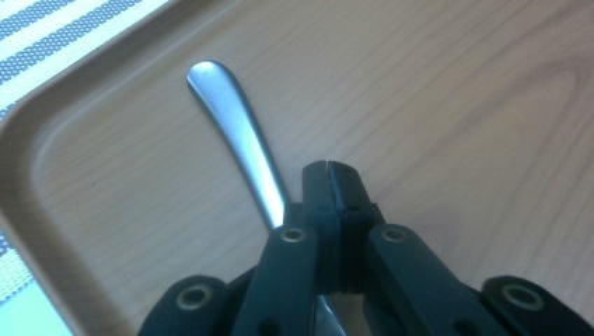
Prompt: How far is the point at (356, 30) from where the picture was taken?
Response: about 140 millimeters

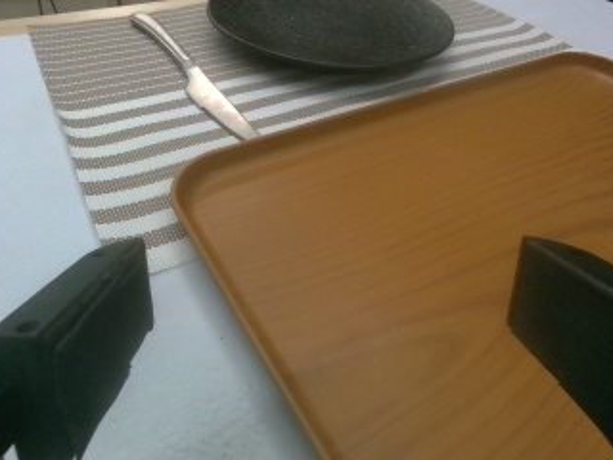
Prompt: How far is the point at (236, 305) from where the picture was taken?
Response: about 160 millimeters

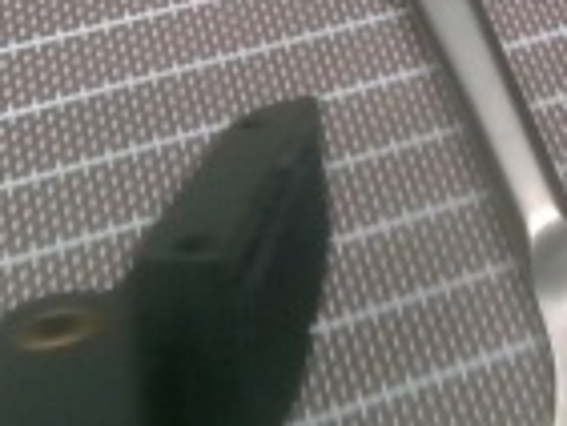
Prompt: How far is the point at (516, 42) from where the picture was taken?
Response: about 152 millimeters

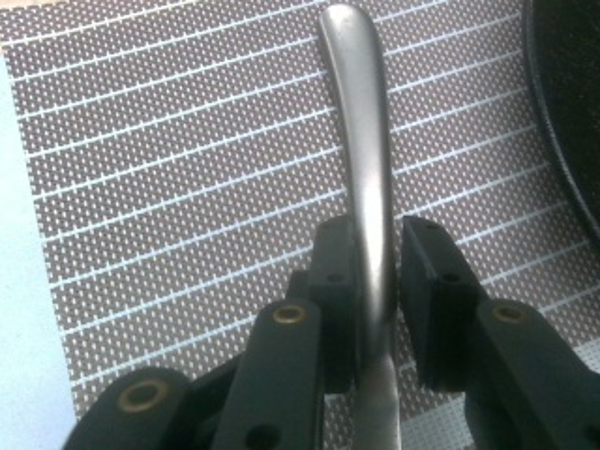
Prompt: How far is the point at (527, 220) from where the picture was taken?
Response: about 111 millimeters

